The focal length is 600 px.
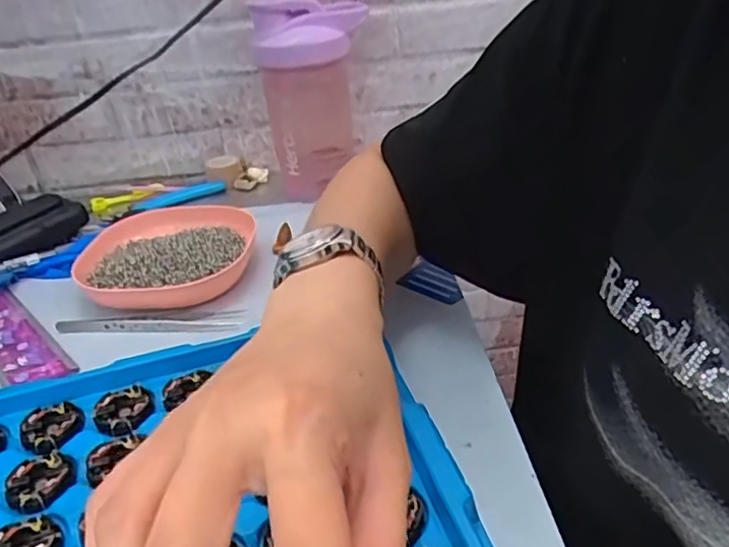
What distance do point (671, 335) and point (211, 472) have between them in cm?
16.8

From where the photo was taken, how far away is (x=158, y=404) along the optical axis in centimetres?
34.1

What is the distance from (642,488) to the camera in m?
0.237

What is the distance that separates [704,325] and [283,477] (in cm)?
15.0

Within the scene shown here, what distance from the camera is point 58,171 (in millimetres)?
642

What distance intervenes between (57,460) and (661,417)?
28.5cm

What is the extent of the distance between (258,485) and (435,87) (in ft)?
1.727

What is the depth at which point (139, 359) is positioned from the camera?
354 millimetres

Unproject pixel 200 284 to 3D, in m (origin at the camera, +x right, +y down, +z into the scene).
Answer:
(-0.116, 0.008, 0.424)

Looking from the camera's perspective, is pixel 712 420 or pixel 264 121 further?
pixel 264 121

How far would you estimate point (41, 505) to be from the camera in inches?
11.33

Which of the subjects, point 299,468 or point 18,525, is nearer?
point 299,468

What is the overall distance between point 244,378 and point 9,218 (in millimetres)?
435

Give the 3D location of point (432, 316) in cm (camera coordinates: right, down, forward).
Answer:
(4.7, 3.0, 41.2)

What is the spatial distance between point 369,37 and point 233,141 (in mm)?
178

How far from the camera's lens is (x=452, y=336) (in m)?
0.391

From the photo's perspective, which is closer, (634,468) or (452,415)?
(634,468)

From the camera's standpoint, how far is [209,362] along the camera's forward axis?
362 millimetres

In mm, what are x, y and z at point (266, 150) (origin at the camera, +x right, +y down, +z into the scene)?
(-105, -131, 645)

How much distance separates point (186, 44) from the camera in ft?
1.885

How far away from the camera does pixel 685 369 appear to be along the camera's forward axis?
211mm

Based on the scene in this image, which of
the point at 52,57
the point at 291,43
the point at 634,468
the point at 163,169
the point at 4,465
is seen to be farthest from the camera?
the point at 163,169

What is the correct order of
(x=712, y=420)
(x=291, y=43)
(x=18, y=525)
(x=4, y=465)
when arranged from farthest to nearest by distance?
(x=291, y=43), (x=4, y=465), (x=18, y=525), (x=712, y=420)
